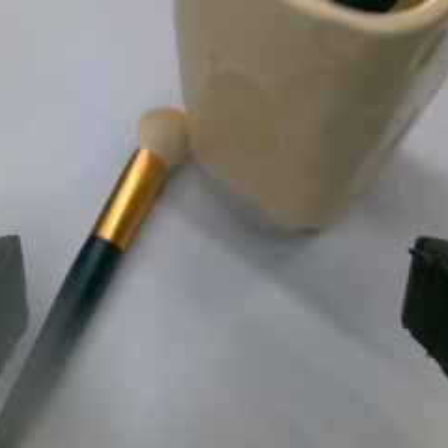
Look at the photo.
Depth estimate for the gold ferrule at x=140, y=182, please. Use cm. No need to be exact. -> It's 18 cm away.
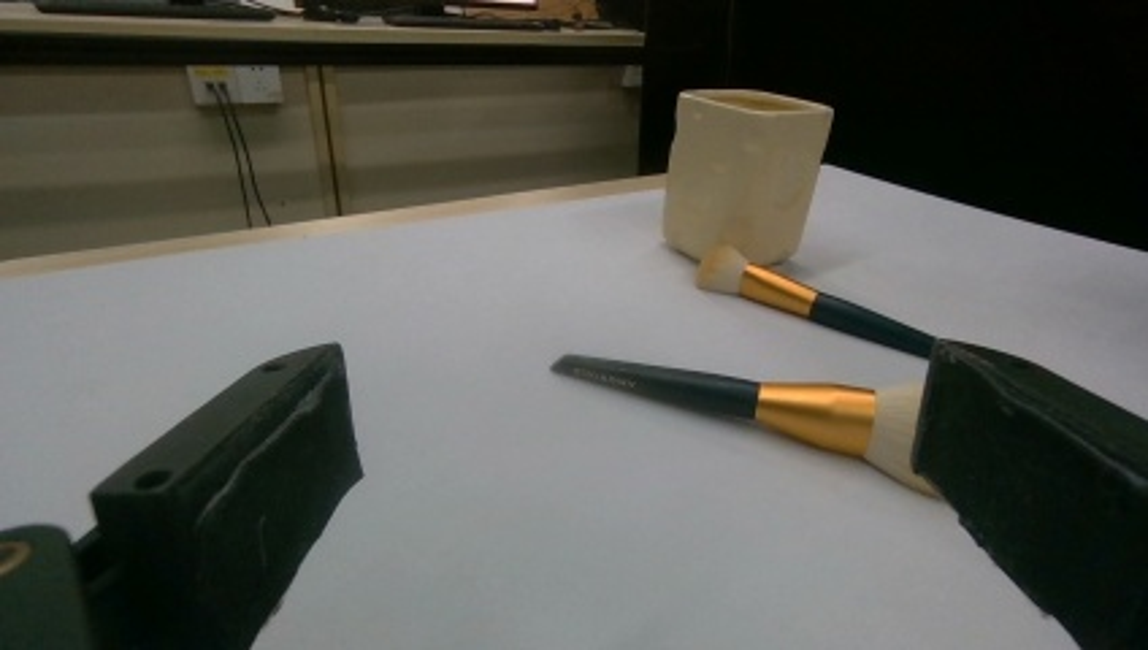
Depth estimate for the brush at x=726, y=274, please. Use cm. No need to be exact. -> It's 37 cm away.
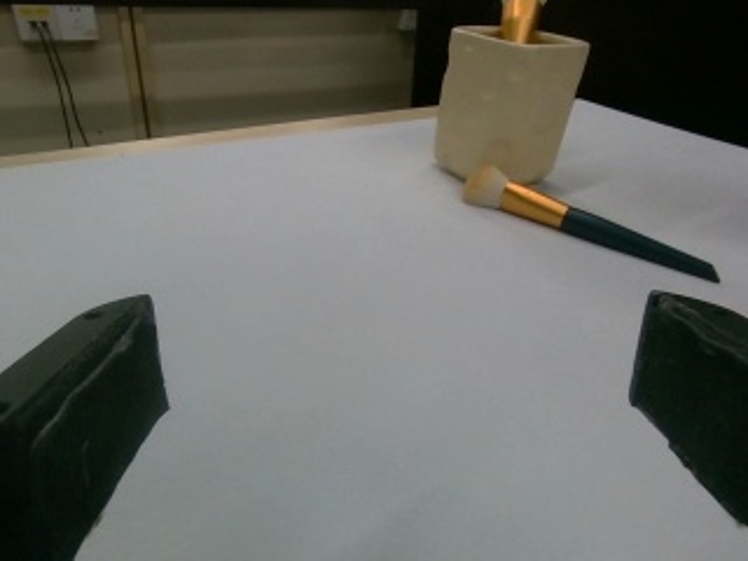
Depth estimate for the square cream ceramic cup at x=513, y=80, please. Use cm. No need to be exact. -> It's 35 cm away.
